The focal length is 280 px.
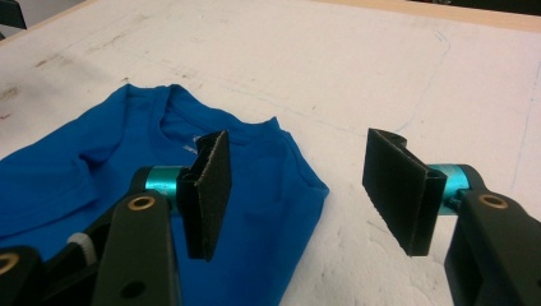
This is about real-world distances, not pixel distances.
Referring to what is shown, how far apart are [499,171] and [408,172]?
14.7 cm

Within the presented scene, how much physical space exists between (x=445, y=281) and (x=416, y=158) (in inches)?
4.04

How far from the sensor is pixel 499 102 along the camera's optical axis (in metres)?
0.216

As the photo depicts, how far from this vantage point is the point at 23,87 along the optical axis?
347 mm

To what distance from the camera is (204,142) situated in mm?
103

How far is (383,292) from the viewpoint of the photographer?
0.146m

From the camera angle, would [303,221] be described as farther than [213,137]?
Yes

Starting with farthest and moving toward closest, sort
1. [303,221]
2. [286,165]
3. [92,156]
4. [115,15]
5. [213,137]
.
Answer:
[115,15] → [92,156] → [286,165] → [303,221] → [213,137]

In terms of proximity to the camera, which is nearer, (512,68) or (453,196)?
(453,196)

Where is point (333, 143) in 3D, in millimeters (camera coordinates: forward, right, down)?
(215, 49, -7)

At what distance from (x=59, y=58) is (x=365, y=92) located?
414 millimetres

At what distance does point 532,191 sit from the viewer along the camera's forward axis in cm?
16.8

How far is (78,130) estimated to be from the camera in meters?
0.259

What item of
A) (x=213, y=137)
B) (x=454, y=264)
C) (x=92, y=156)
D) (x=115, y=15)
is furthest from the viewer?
(x=115, y=15)

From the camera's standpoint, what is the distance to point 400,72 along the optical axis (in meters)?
0.258

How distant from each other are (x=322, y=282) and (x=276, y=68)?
21.2 centimetres

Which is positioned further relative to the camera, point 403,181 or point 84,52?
point 84,52

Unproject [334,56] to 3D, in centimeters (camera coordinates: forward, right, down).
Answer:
(28.8, 6.7, -10.0)

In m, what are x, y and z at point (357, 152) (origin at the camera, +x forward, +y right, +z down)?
(0.206, 0.065, 0.000)

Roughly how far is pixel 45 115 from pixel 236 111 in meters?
0.218

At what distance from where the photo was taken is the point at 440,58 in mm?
262

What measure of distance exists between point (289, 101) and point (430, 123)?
117 millimetres

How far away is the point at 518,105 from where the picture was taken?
0.697 ft
